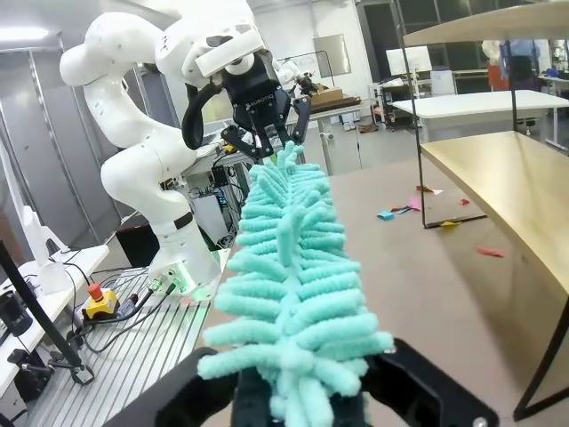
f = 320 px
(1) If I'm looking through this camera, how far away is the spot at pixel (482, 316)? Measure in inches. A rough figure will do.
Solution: 14 inches
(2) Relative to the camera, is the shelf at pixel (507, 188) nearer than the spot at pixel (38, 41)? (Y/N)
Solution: Y
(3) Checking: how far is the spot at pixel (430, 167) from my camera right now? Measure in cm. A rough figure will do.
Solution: 80 centimeters
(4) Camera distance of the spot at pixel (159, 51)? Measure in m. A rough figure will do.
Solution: 0.44 meters
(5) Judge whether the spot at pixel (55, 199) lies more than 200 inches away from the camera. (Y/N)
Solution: N
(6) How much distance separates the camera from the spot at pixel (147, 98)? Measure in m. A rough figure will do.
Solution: 4.70 meters
